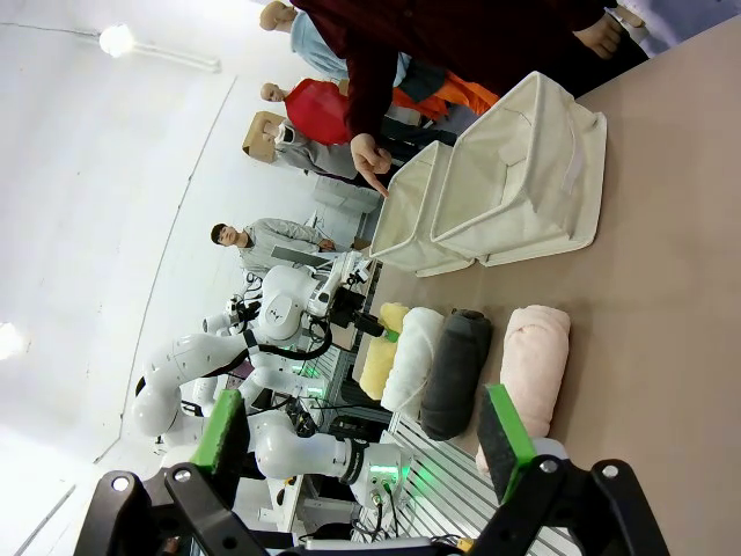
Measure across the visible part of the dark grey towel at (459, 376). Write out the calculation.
Physical size ≈ 7.5 cm
Opposite edges: (431, 369), (477, 381)
Size in pixels = √((477 - 431)² + (381 - 369)²) = 48 px
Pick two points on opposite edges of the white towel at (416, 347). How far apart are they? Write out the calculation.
Physical size ≈ 19.8 cm
Opposite edges: (399, 410), (427, 309)
Size in pixels = √((427 - 399)² + (410 - 309)²) = 105 px
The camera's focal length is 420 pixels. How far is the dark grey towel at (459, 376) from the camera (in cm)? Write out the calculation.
Distance from the camera = focal length × physical size / size in pixels = 420 × 7.5 / 48 = 65.6 cm
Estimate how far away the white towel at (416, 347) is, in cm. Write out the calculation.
Distance from the camera = focal length × physical size / size in pixels = 420 × 19.8 / 105 = 79.2 cm
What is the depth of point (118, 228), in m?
4.04
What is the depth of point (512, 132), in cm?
67.0
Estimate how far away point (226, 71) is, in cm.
433.8
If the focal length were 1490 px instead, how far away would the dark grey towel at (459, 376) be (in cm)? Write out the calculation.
Distance from the camera = focal length × physical size / size in pixels = 1490 × 7.5 / 48 = 232.8 cm
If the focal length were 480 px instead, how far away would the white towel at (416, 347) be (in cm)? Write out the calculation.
Distance from the camera = focal length × physical size / size in pixels = 480 × 19.8 / 105 = 90.5 cm
